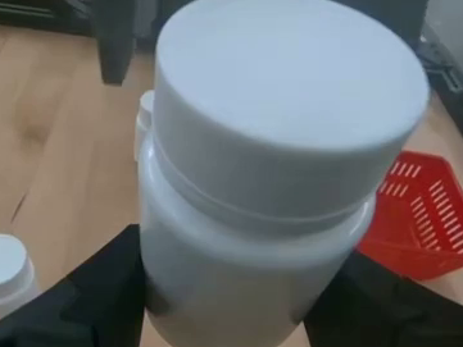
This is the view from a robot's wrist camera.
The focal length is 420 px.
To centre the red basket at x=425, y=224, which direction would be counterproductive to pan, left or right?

left

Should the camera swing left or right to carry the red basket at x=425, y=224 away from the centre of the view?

left

